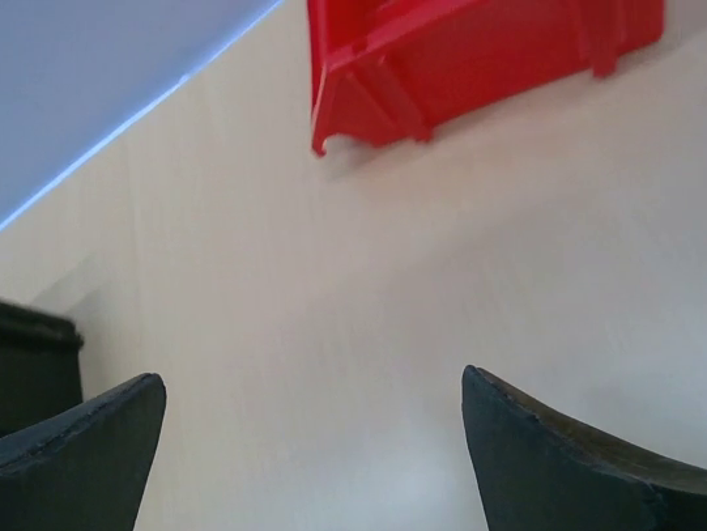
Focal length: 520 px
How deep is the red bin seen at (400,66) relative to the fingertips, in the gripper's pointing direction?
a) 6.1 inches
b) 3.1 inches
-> a) 6.1 inches
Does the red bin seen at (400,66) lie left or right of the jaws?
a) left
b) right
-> b) right
